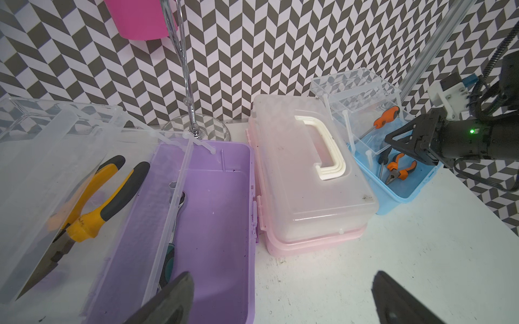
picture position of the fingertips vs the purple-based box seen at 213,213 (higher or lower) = Lower.
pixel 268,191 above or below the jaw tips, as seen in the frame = Above.
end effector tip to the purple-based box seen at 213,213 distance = 25 centimetres.
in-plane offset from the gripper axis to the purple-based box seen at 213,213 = 10 centimetres left and 12 centimetres down.
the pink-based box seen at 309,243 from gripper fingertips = 19 centimetres.
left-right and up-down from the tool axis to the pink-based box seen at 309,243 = 6 centimetres right and 12 centimetres down.
